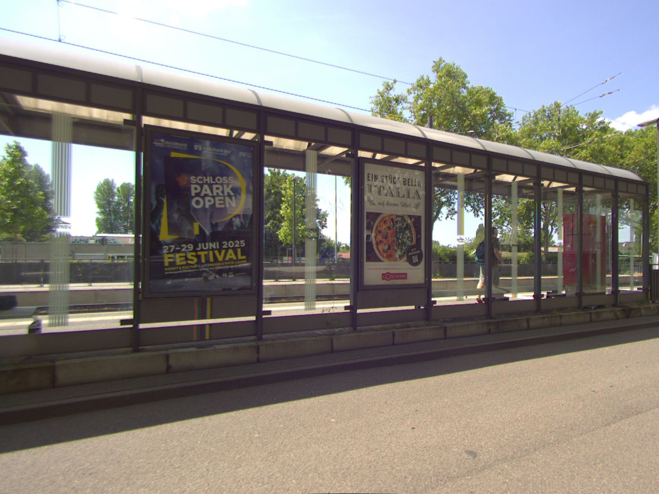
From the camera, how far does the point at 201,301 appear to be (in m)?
4.84

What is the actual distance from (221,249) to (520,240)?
7184cm

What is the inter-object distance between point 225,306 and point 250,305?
0.29 metres

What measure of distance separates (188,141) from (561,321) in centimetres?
726

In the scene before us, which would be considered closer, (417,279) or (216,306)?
(216,306)

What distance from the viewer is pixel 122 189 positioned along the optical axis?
4463 mm

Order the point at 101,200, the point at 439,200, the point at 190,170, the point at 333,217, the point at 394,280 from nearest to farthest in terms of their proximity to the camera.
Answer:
the point at 101,200
the point at 190,170
the point at 394,280
the point at 333,217
the point at 439,200

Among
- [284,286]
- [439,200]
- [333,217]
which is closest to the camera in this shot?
[284,286]

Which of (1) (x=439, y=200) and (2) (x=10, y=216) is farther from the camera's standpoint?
(1) (x=439, y=200)

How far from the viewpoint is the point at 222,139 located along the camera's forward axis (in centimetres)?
491

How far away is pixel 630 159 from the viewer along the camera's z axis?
45469 millimetres

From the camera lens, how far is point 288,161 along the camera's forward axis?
23.9 ft

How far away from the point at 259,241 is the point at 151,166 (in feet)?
4.70

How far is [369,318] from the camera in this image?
5.96m

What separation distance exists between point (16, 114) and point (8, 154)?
95.1ft

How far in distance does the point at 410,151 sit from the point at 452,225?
142cm

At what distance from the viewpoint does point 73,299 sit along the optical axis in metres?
12.3

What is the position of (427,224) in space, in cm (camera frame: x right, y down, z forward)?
(155, -35, 634)

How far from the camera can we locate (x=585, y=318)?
8.05 metres

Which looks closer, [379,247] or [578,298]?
[379,247]

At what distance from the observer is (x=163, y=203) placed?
15.4 ft

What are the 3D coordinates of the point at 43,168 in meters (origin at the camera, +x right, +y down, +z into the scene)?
(-2.82, -0.74, 4.19)

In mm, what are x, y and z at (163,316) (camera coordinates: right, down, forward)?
(-1849, 748, 4640)
